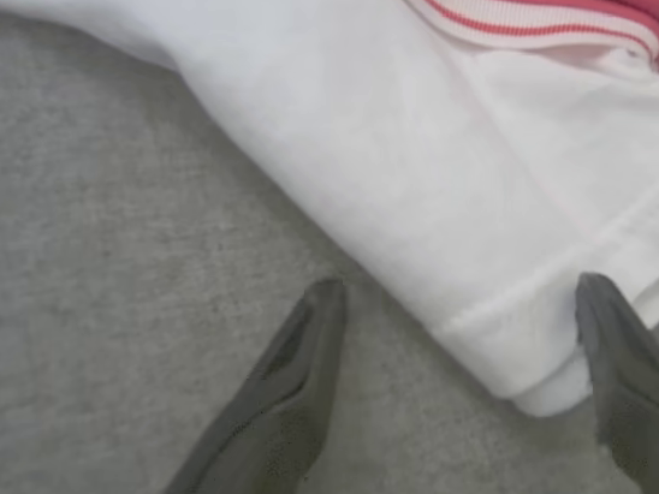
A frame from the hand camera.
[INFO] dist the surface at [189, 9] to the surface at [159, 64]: 1.2 cm.
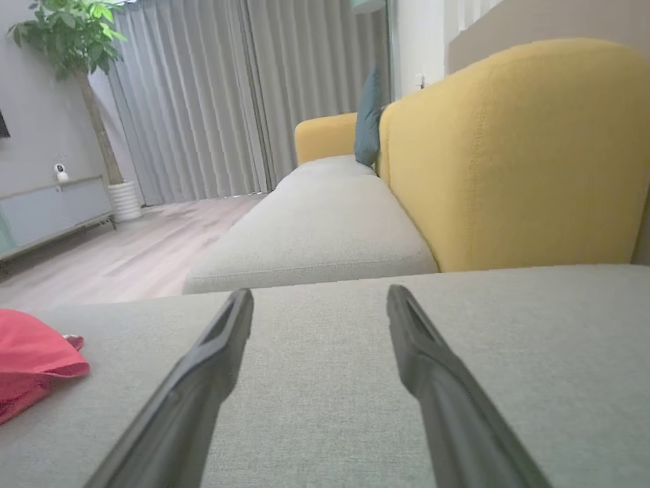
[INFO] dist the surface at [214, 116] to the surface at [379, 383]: 396.1 cm.
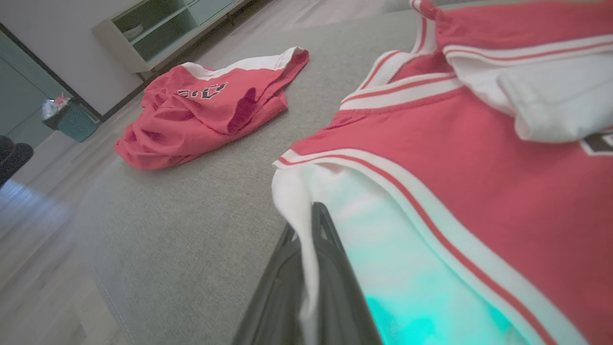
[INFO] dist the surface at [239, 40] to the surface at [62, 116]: 137.8 cm.
